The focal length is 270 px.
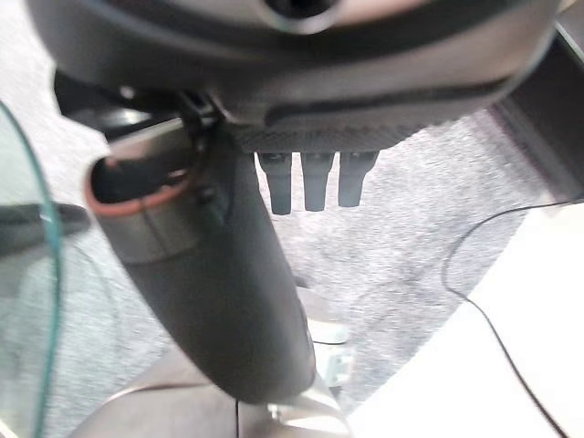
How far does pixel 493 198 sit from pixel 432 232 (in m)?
0.169

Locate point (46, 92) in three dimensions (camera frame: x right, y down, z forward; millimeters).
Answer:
(-529, -298, 598)

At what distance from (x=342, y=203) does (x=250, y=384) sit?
8.5 centimetres

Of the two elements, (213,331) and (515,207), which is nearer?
(213,331)

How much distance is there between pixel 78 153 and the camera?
586 millimetres

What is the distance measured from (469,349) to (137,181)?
0.767 m

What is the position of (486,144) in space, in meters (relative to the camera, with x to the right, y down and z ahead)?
(0.467, -0.201, 0.654)

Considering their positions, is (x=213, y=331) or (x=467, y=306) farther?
(x=467, y=306)

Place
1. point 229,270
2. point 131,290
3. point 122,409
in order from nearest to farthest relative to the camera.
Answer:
point 229,270 → point 122,409 → point 131,290

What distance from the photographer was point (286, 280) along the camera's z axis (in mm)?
77

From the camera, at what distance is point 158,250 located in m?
0.055

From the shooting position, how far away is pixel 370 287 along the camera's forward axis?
61.5cm

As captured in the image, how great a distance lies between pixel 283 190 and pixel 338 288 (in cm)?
51.9

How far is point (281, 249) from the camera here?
0.077m

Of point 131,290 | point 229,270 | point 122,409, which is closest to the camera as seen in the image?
point 229,270

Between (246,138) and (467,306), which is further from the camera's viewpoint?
(467,306)

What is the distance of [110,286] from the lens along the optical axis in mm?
571

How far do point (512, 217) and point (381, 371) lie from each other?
1.534 feet

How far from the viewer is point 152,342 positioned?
0.568m

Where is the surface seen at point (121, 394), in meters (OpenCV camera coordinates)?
(-0.101, 0.099, 0.166)

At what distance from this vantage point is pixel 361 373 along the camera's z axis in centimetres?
60.2

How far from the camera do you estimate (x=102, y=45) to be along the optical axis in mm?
43

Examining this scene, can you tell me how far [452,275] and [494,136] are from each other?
34.8 centimetres
